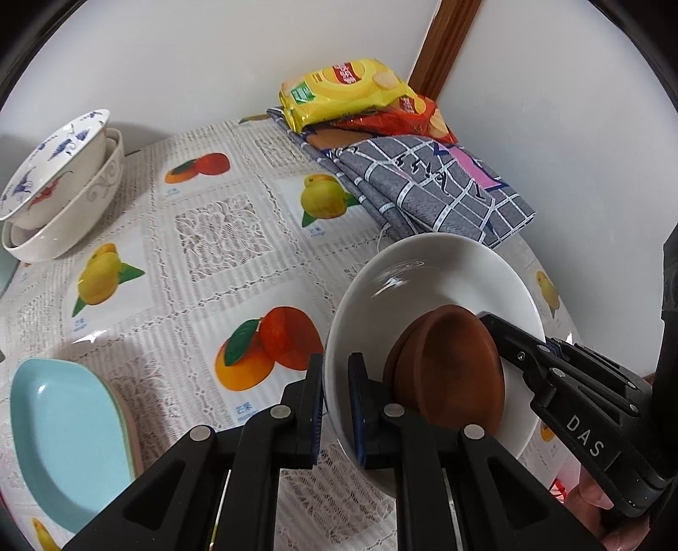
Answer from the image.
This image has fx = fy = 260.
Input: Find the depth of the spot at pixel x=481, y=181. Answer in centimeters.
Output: 31 centimeters
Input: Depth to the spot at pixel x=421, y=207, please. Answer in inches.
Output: 9 inches
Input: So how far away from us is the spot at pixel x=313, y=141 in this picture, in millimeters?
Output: 302 millimeters
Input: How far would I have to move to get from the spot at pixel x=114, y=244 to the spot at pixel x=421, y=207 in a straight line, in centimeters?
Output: 30 centimeters
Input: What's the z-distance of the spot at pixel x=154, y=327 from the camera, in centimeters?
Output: 17 centimeters
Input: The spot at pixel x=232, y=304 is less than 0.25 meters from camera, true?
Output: yep
